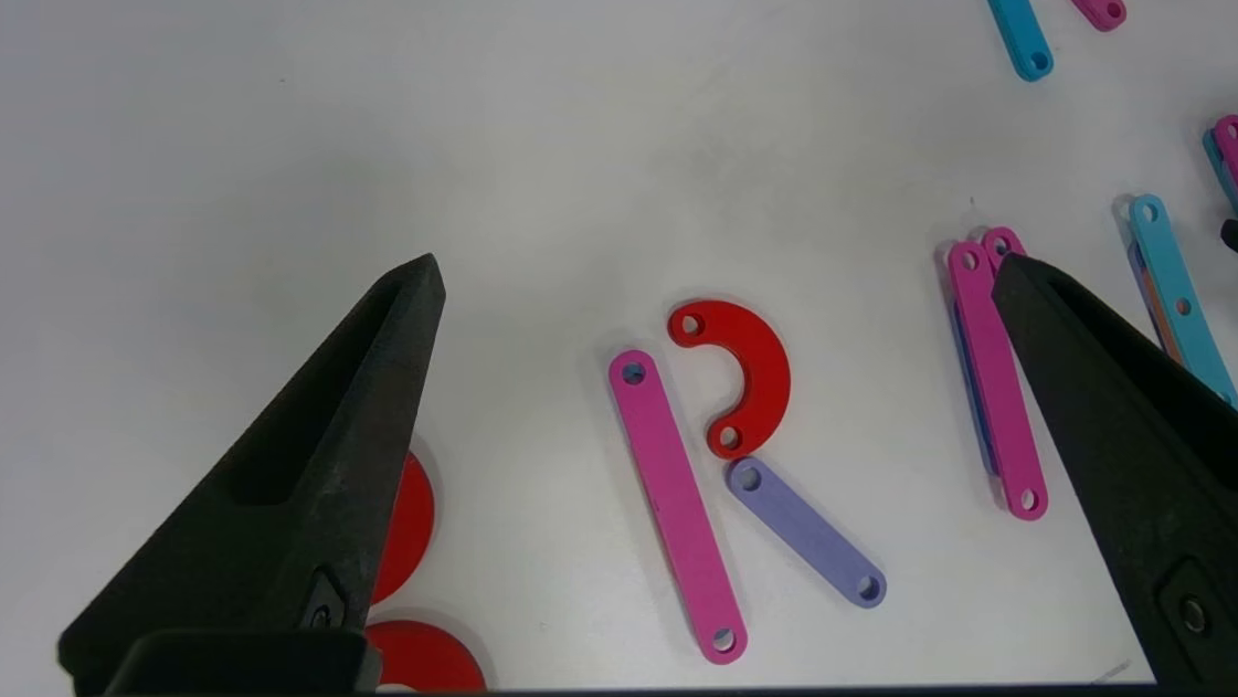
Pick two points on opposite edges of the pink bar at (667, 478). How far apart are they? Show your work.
Actual span ≈ 13.2 cm
Edge pixels: (625, 353), (729, 661)
Span in pixels = √((729 − 625)² + (661 − 353)²) = 325 px
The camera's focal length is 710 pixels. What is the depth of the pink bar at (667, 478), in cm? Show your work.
Distance from the camera = focal length × actual span ÷ span in pixels = 710 × 13.2 ÷ 325 = 28.8 cm
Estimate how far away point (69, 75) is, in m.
0.275
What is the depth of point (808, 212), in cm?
33.1
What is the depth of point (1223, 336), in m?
0.371
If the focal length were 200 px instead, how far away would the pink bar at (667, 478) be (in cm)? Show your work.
Distance from the camera = focal length × actual span ÷ span in pixels = 200 × 13.2 ÷ 325 = 8.1 cm
